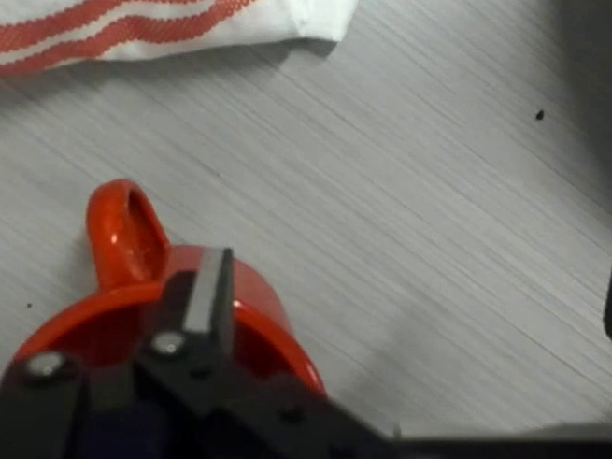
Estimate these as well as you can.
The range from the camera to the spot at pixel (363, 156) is 26 centimetres.
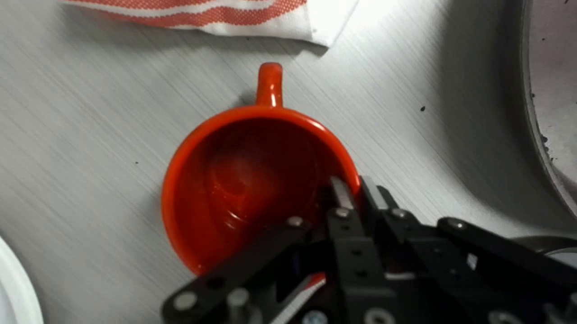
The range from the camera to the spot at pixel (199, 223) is 17 centimetres.
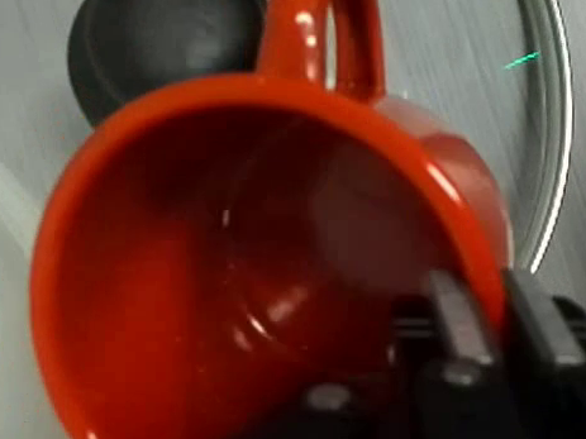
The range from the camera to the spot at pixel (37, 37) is 34 centimetres.
